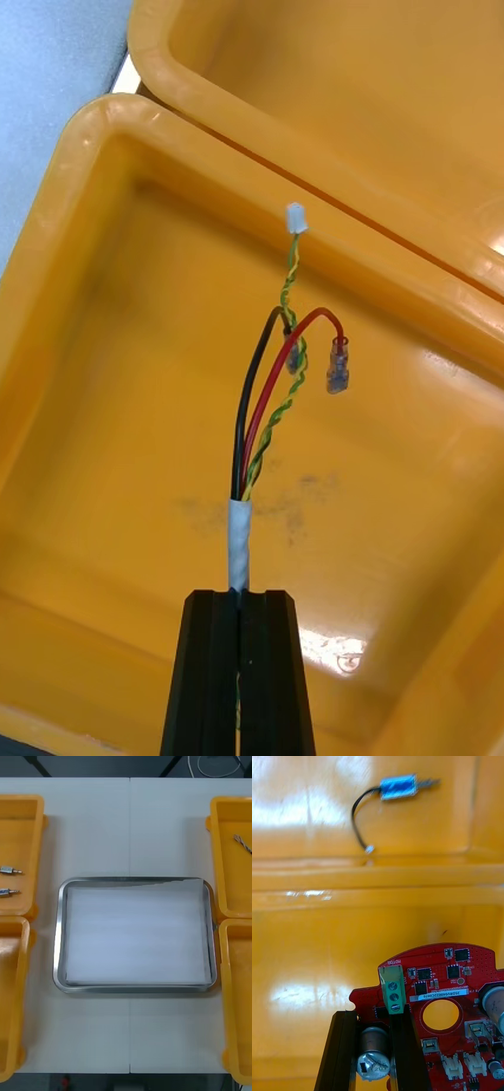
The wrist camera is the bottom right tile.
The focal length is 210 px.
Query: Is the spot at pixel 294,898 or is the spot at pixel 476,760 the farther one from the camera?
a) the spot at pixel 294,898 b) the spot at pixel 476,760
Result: b
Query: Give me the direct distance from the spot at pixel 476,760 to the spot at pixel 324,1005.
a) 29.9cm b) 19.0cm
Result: a
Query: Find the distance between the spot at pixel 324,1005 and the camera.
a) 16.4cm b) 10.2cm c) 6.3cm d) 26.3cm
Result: d
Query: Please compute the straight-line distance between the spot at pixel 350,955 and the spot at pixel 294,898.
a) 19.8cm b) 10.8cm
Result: b
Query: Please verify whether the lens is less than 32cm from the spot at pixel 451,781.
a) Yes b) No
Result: a
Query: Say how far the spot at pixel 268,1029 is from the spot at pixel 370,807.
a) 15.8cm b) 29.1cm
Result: b
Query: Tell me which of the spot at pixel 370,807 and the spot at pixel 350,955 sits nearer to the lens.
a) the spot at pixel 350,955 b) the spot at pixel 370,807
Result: b
